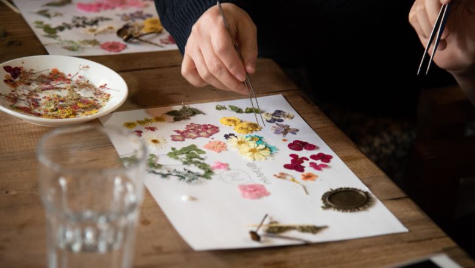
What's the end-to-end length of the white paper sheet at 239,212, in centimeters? around 28.7 centimeters
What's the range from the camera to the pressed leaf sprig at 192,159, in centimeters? around 81.3 centimeters
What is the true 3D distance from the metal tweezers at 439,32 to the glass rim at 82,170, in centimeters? around 48.6 centimeters
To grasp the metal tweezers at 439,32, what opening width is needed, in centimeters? around 1.1 centimeters
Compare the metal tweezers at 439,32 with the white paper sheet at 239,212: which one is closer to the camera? the white paper sheet
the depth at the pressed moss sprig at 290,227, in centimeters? around 72.0 centimeters
